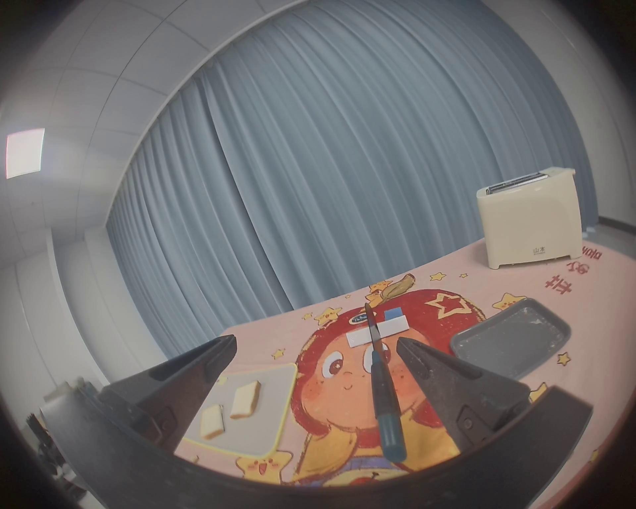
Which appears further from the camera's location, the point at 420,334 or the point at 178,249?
the point at 178,249

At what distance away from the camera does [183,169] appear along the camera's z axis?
3.728 feet

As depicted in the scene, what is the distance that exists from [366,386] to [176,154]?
6.315 ft

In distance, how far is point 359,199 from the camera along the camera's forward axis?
0.921 meters

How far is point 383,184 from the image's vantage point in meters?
0.868

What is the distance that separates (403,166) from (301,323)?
0.920 metres

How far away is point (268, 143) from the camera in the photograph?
0.953 metres

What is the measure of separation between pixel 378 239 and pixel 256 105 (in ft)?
3.904

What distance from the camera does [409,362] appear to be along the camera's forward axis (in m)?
0.080

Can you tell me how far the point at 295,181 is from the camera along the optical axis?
0.985 m

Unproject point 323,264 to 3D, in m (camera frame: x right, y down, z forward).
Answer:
(0.038, 0.063, 1.095)

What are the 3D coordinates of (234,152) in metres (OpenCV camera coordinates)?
(-0.563, -0.691, 1.002)

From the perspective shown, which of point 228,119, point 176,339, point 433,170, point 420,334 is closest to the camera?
point 420,334

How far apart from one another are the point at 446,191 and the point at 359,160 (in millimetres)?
529

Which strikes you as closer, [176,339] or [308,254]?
[308,254]

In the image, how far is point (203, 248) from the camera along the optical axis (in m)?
1.290

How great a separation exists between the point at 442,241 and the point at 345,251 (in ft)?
1.909

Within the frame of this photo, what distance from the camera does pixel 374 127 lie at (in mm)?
795

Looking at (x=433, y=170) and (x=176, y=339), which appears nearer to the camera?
(x=433, y=170)

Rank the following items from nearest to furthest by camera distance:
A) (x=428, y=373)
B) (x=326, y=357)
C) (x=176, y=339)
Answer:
(x=428, y=373)
(x=326, y=357)
(x=176, y=339)

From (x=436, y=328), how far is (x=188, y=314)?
7.037ft

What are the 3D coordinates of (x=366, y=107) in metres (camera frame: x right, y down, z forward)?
(0.274, -0.828, 0.769)

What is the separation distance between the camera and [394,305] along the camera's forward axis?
367 millimetres
